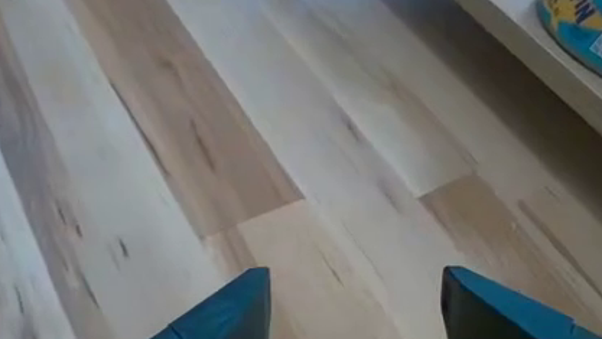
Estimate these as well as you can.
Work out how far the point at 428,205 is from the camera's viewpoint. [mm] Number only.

191

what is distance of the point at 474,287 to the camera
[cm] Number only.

8.9

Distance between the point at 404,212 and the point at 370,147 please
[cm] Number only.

3.5

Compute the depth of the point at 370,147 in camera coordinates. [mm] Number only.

205

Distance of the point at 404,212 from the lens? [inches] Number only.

7.3

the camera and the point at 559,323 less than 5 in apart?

Yes.

